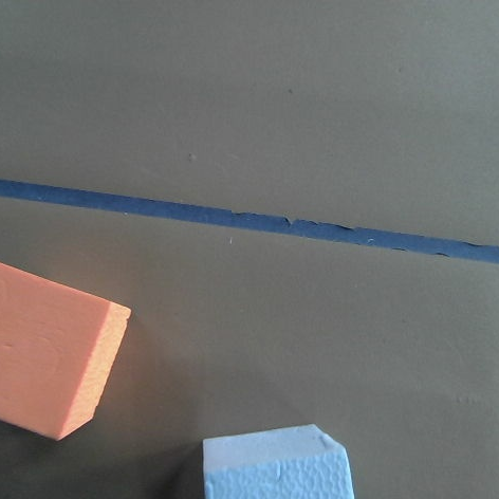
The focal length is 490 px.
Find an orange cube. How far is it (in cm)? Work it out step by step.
Position in the image: (25, 353)
Endpoints: (0, 419), (49, 280)
Apparent span = √((49 − 0)² + (419 − 280)²) = 147 px
Real span ≈ 5.9 cm
Distance = focal length × real span / apparent span = 490 × 5.9 / 147 = 19.7 cm
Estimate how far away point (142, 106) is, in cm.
28.4
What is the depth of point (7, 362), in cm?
20.4
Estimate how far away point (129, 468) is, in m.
0.255
